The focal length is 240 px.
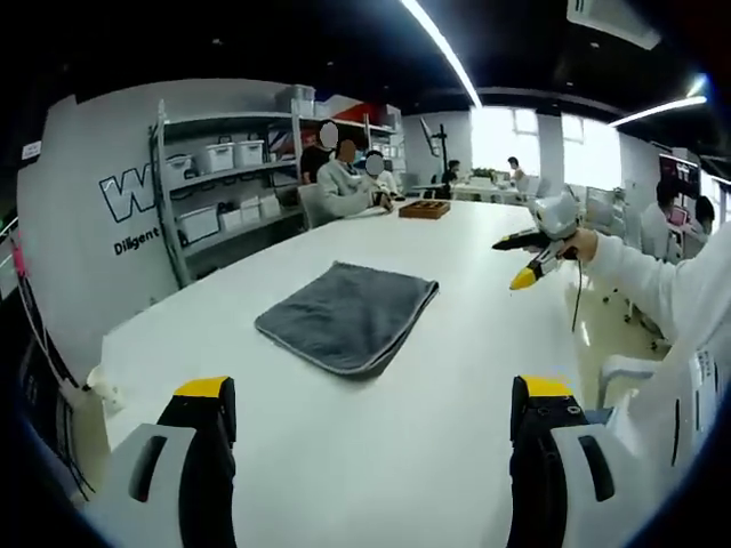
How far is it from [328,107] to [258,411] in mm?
3398

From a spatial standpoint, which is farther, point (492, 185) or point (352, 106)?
point (352, 106)

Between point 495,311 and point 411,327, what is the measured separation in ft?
0.64

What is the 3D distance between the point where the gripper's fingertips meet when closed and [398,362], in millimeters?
286

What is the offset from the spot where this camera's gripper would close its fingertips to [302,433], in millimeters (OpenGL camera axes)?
(-90, -167, -144)

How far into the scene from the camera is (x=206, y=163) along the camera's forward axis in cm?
153.2

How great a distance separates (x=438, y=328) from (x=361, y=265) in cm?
39.1

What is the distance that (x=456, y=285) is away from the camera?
0.60 m

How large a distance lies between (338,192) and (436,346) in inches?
54.33

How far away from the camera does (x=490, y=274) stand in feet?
2.11

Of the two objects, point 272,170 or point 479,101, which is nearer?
point 272,170

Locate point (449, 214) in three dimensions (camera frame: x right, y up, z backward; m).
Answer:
(0.508, 0.383, -1.450)

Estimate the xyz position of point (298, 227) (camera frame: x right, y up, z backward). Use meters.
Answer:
(-1.017, 0.663, -3.313)

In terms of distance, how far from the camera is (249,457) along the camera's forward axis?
0.22 meters

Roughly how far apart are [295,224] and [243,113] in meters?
1.79

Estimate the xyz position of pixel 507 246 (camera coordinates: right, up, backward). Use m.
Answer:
(0.292, 0.060, -0.450)

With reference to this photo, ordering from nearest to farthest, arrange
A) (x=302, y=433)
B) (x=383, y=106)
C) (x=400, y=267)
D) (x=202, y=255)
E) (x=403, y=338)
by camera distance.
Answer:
(x=302, y=433), (x=403, y=338), (x=400, y=267), (x=202, y=255), (x=383, y=106)

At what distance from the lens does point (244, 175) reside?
8.069 feet

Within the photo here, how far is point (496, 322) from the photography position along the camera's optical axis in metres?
0.45

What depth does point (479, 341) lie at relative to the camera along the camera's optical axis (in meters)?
0.40

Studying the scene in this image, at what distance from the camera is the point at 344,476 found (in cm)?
20.9

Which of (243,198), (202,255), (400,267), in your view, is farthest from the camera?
(243,198)

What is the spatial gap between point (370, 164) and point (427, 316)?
2.40 meters

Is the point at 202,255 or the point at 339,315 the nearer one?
the point at 339,315

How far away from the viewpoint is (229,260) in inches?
96.93

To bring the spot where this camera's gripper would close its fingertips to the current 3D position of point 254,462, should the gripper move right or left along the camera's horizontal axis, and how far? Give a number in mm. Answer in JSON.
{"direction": "left", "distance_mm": 149}

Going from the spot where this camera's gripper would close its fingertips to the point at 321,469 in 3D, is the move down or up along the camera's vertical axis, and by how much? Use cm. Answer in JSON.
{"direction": "down", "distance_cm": 18.7}
